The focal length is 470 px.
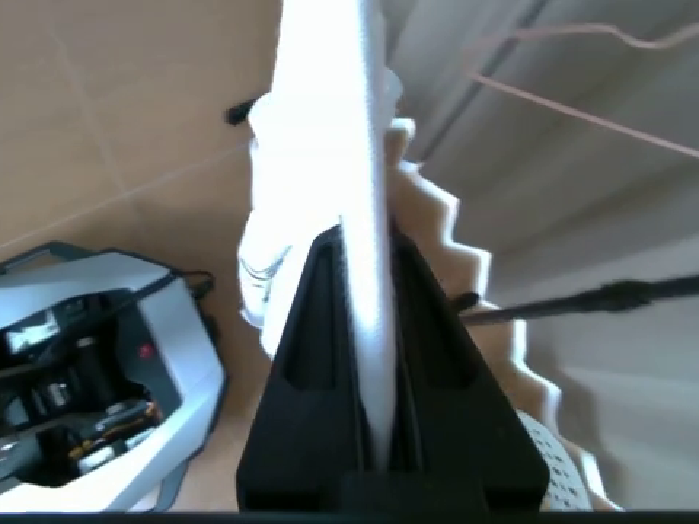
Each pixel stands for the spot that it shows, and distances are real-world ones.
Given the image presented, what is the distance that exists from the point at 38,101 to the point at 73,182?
22.7 cm

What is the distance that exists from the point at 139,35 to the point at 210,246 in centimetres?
58.9

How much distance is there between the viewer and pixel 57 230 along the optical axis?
108.1 centimetres

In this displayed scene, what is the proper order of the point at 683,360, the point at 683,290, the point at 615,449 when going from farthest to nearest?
the point at 615,449, the point at 683,360, the point at 683,290

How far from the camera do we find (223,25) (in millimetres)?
1242

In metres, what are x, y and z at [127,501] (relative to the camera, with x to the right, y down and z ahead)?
(-0.420, 0.454, 0.858)

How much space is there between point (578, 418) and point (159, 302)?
0.98 metres

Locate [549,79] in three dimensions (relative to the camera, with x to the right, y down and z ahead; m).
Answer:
(0.331, -0.302, 0.786)

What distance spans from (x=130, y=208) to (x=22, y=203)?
0.817 feet

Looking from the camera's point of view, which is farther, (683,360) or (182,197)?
(182,197)

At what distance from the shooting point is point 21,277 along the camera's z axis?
2.917 ft

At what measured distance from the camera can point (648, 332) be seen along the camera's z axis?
828mm

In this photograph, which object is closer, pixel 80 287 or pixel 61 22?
pixel 80 287

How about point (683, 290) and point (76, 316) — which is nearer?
point (683, 290)

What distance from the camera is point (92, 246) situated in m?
1.09

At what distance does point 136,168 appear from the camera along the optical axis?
113.8 cm

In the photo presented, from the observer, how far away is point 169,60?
1193mm

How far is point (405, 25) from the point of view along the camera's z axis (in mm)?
1088

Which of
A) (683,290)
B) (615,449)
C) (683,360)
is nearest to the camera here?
(683,290)

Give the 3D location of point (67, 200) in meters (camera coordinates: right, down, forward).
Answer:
(-0.683, -0.150, 1.094)

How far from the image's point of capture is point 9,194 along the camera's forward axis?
1.07 m

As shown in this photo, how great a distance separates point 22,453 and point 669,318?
116.3cm

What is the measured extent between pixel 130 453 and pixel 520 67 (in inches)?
40.18
